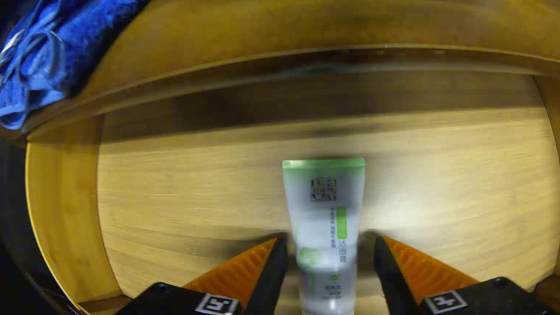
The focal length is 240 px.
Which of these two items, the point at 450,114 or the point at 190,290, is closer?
the point at 190,290

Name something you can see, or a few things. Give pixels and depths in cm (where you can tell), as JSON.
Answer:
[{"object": "folded blue towel", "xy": [105, 4]}, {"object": "wooden countertop", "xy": [367, 12]}, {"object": "open wooden drawer", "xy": [455, 193], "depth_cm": 12.8}]

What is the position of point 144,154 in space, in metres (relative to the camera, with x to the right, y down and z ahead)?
(-0.123, -0.001, 0.192)

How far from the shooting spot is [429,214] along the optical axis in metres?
0.130

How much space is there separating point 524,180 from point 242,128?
0.226m

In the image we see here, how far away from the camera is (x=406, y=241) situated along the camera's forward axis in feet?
0.433

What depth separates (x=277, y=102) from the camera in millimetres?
162

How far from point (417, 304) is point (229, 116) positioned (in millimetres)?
168

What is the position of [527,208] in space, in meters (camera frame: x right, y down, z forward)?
(0.189, 0.053, 0.107)

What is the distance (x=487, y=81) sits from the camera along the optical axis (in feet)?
0.416

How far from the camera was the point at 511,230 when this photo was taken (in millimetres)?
109

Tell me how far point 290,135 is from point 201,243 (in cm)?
11.4

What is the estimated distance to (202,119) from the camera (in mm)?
178

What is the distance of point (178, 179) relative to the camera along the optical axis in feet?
0.585

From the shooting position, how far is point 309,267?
0.124m

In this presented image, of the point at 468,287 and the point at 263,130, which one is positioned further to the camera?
the point at 263,130

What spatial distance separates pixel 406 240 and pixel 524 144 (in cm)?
13.6

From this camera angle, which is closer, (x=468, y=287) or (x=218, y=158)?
(x=468, y=287)
